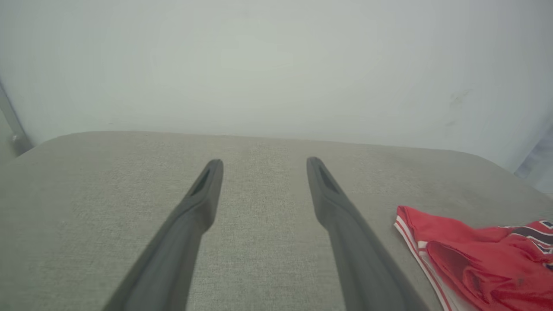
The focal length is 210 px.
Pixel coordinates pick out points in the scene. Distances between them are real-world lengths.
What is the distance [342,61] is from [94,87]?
702 mm

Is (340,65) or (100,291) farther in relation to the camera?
(340,65)

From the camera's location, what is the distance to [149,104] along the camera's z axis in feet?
2.008

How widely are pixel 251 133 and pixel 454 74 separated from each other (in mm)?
682

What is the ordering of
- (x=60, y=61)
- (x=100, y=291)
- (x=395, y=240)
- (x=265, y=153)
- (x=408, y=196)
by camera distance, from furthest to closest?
1. (x=60, y=61)
2. (x=265, y=153)
3. (x=408, y=196)
4. (x=395, y=240)
5. (x=100, y=291)

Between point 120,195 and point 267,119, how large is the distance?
45.6 centimetres

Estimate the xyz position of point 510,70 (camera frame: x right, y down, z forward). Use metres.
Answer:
(0.800, -0.260, 0.677)

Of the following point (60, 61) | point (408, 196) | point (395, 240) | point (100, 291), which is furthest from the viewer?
point (60, 61)

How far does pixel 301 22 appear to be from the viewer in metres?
0.549

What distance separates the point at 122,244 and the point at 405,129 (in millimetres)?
836

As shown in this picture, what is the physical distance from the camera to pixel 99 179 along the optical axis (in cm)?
31.1

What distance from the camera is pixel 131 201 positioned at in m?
0.279

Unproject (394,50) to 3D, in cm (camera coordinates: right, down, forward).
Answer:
(34.5, -28.2, 60.9)

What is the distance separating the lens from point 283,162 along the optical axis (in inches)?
15.71

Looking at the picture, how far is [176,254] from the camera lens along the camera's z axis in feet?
0.199

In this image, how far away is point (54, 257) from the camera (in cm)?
20.4

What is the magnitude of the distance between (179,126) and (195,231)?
0.647 meters

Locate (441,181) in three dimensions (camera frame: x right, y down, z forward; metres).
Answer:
(0.323, 0.068, 0.404)

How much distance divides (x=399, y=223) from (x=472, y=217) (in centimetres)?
15.2

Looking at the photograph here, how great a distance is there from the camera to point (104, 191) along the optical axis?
289 millimetres

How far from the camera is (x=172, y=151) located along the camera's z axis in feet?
1.304

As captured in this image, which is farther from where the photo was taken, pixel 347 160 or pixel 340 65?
pixel 340 65
